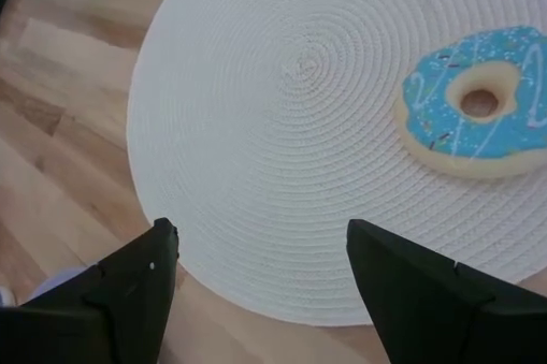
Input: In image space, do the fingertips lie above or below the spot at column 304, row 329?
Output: above
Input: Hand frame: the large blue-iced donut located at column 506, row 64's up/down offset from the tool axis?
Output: up 4.5 cm
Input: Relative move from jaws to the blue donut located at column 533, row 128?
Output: right 12.9 cm / up 1.8 cm / forward 6.2 cm
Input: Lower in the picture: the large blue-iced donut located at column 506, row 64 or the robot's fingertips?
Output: the robot's fingertips
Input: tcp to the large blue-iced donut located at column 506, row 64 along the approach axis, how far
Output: approx. 8.4 cm
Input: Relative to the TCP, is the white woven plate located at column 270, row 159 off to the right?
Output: yes
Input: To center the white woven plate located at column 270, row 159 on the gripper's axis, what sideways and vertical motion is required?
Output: right 1.9 cm / down 2.9 cm
